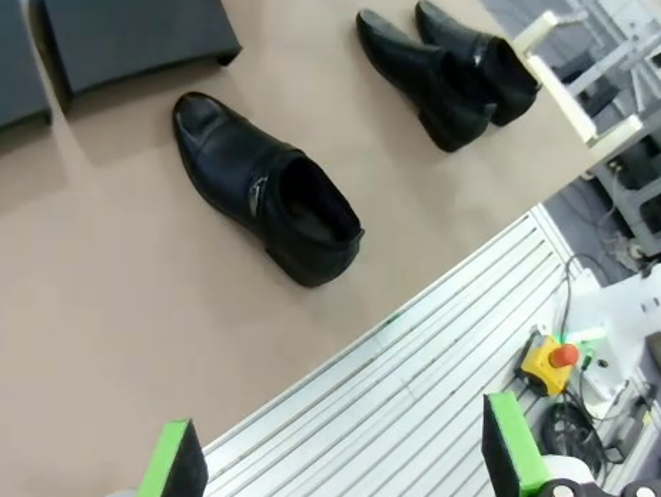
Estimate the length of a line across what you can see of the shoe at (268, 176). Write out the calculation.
Physical size ≈ 10.2 cm
Edges: (232, 218), (295, 147)
Apparent size = √((295 − 232)² + (218 − 147)²) = 95 px
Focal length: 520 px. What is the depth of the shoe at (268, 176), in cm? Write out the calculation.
Depth = focal length × physical size ÷ apparent size = 520 × 10.2 ÷ 95 = 55.8 cm
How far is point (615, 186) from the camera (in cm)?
254.4
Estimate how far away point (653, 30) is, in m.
1.93
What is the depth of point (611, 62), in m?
2.10
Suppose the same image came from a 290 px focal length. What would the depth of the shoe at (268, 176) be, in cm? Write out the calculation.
Depth = focal length × physical size ÷ apparent size = 290 × 10.2 ÷ 95 = 31.1 cm
